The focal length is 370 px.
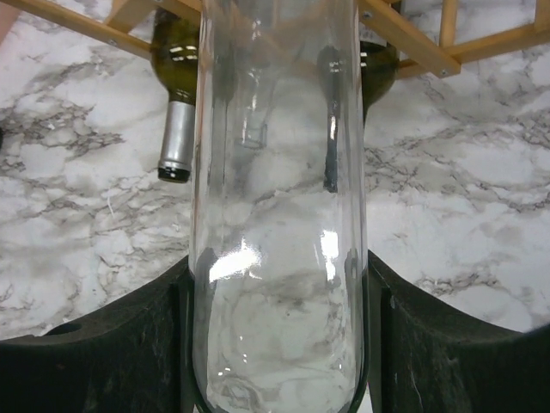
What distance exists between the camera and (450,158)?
1.273ft

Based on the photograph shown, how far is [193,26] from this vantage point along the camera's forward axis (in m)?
0.323

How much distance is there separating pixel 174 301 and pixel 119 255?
357 mm

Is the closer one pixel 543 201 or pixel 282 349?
pixel 282 349

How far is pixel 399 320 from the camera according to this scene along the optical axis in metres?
0.078

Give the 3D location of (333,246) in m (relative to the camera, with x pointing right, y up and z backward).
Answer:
(0.018, -0.012, -0.113)

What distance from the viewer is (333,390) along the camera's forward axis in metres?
0.104

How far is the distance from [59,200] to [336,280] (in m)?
0.421

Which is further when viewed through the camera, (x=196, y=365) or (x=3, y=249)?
(x=3, y=249)

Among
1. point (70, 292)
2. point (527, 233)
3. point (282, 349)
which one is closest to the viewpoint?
point (282, 349)

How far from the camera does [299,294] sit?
0.355 ft

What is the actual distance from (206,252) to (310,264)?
32 millimetres

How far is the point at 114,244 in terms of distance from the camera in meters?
0.425

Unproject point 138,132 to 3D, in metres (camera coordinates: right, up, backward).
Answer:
(-0.154, 0.085, -0.434)

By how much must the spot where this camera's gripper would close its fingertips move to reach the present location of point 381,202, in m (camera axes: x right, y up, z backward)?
(0.110, 0.024, -0.244)

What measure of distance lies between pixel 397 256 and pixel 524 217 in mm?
140

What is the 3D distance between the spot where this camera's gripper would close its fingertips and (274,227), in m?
0.039

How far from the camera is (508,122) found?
0.384m

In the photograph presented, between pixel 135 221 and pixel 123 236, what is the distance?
0.021 meters

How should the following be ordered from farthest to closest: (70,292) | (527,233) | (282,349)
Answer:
(70,292)
(527,233)
(282,349)

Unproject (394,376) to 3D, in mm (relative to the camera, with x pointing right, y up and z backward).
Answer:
(27, -38, -81)

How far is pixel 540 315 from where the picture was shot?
0.362 metres

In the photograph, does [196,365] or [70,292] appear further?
[70,292]

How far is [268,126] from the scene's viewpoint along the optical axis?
0.118m

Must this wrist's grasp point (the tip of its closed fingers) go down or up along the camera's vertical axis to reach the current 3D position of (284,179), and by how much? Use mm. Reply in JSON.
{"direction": "up", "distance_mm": 28}

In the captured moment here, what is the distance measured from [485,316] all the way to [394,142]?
0.204 meters

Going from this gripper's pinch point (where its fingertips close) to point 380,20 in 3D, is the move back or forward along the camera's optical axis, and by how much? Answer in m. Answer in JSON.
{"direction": "forward", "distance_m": 0.112}
